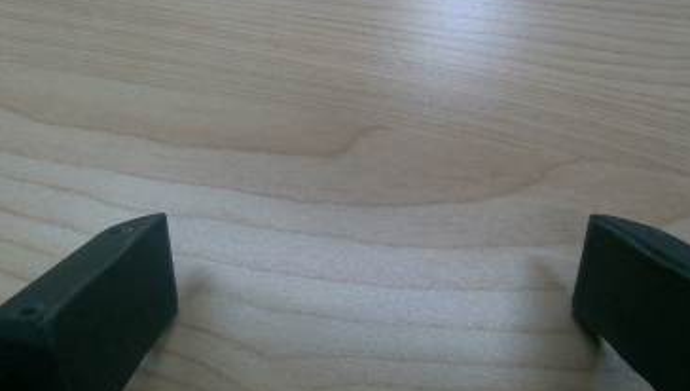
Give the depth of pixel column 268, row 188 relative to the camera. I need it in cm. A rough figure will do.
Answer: approximately 11 cm
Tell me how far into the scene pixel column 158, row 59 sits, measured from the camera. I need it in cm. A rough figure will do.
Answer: approximately 13 cm
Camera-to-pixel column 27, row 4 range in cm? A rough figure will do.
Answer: approximately 14 cm
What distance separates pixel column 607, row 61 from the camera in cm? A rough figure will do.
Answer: approximately 13 cm
